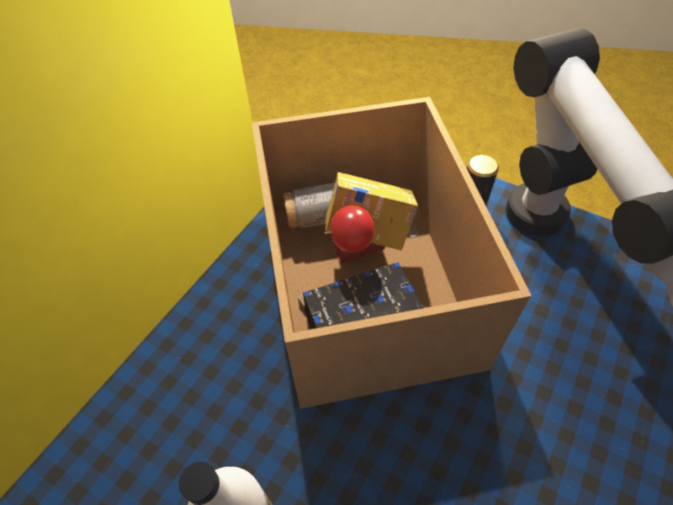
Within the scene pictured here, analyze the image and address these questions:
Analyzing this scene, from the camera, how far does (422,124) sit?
34.05 inches

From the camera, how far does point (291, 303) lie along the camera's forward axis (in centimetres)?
85.2

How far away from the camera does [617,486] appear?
26.49 inches

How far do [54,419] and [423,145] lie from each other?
3.331ft

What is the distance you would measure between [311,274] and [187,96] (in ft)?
1.69

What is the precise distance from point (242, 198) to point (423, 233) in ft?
2.26

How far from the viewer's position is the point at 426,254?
0.91m

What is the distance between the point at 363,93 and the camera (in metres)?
2.74

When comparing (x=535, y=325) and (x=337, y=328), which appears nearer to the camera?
(x=337, y=328)

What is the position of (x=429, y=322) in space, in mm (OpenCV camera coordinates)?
(113, 85, 602)

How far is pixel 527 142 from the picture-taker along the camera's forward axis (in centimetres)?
246.7

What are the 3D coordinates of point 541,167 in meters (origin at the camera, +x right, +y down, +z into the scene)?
(0.342, -0.141, 0.829)

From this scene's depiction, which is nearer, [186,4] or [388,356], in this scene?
[388,356]

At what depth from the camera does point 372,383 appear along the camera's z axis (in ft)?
2.37

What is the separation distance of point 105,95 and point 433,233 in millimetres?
649

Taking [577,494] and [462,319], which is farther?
[577,494]

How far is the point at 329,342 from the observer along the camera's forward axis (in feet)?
1.94
